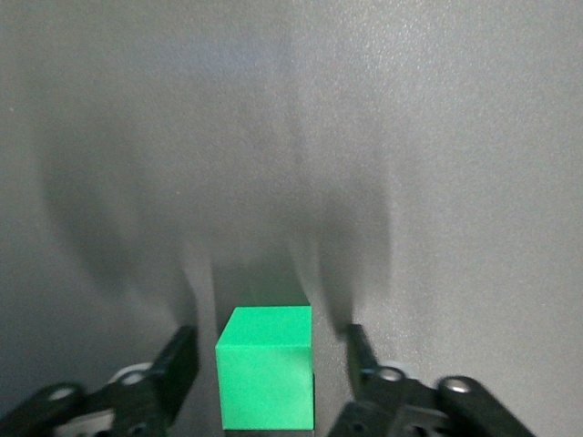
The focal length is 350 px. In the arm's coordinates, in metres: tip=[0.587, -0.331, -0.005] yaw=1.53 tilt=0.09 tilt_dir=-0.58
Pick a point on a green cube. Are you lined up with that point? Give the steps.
Green cube: pixel (267, 367)
Where the gripper would land: (272, 355)
Error right in the picture ≈ 0.003 m
Error up in the picture ≈ 0.017 m (measured parallel to the ground, though from here the point appears below the landing spot)
Picture right, in the arm's axes = (cos(yaw), sin(yaw)) = (cos(1.53), sin(1.53)) = (0.041, 0.999)
Picture up, in the arm's axes = (-sin(yaw), cos(yaw)) = (-0.999, 0.041)
Move = error right × picture right + error up × picture up = 0.003 × (0.041, 0.999) + 0.017 × (-0.999, 0.041) = (-0.017, 0.004) m
New position = tip + move = (0.587, -0.331) + (-0.017, 0.004) = (0.570, -0.327) m
Distance to move = √((-0.017)² + 0.004²) = 0.017 m
Lined up (within 0.02 m)? 0.017 < 0.02, so yes
